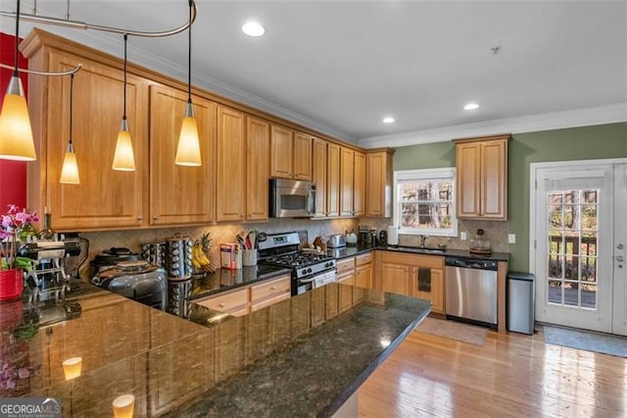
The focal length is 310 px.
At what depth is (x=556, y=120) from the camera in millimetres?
4062

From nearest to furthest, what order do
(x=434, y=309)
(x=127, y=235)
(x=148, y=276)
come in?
(x=148, y=276), (x=127, y=235), (x=434, y=309)

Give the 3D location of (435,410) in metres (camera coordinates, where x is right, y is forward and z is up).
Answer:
(0.94, 2.43, -1.55)

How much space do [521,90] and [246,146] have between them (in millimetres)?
2910

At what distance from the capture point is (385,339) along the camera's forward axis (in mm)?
1099

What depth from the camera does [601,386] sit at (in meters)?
2.75

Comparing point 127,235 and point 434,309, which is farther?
point 434,309

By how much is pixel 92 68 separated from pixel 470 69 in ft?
9.62

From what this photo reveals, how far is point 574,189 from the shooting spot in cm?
401

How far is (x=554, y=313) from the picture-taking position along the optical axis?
13.6 feet

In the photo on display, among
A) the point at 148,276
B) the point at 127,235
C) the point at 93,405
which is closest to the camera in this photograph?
the point at 93,405

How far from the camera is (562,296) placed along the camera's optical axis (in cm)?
409

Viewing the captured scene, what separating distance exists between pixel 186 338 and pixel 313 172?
3256 millimetres

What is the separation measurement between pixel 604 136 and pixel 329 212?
138 inches

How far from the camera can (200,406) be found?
693 millimetres

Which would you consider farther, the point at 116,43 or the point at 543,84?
the point at 543,84

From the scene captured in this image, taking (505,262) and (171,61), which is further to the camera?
(505,262)

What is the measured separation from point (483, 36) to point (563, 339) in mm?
3556

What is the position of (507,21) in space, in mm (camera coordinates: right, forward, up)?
(1289, 2086, 1244)

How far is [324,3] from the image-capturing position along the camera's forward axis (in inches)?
75.7

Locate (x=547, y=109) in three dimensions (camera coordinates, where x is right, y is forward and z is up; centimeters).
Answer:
(289, 390, 123)

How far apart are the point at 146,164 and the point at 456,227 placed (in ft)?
14.0

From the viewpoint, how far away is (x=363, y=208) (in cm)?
534
